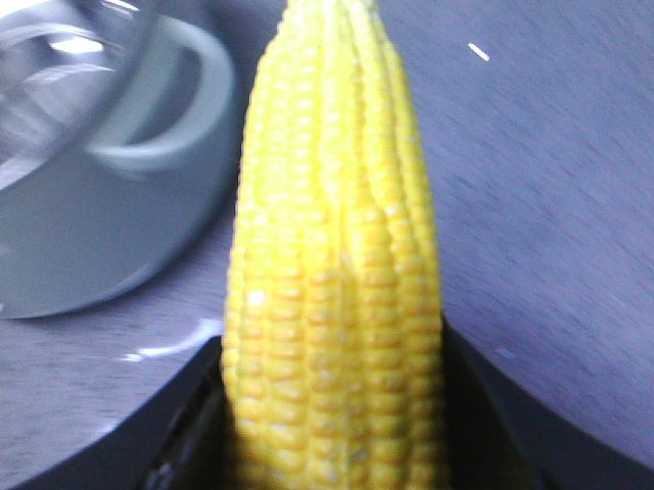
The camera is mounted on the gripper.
**Question:** Is pixel (40,223) or pixel (467,309) the nearer one?
**Answer:** pixel (40,223)

**Question:** Next: pixel (628,223) or pixel (93,241), which is closer to the camera?
**Answer:** pixel (93,241)

**Question:** How much is the distance from pixel (628,223) to pixel (300,29), in inches? Number only.
**Answer:** 10.9

**Question:** Which of pixel (287,345) and pixel (162,284) is the camera farther from?
**Answer:** pixel (162,284)

